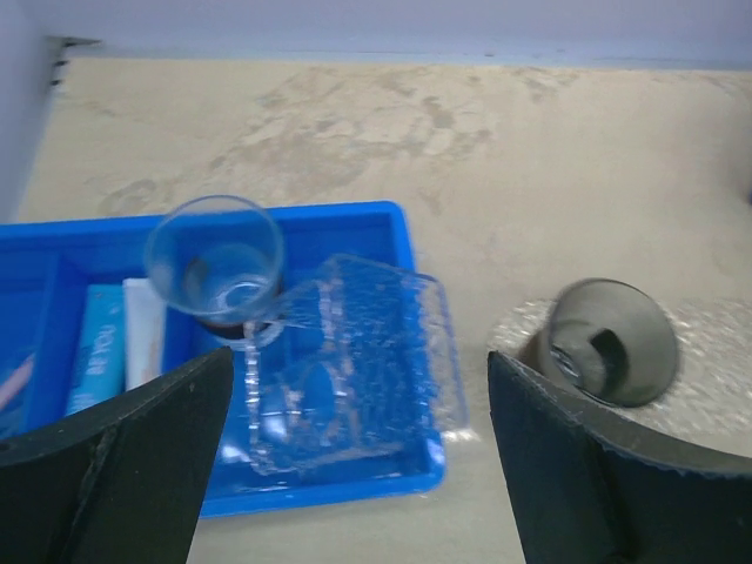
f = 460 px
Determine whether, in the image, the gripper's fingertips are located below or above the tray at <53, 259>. below
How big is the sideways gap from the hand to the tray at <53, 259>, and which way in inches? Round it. left 9 inches
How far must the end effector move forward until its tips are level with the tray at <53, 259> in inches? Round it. approx. 6 inches
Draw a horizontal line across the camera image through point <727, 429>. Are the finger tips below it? no
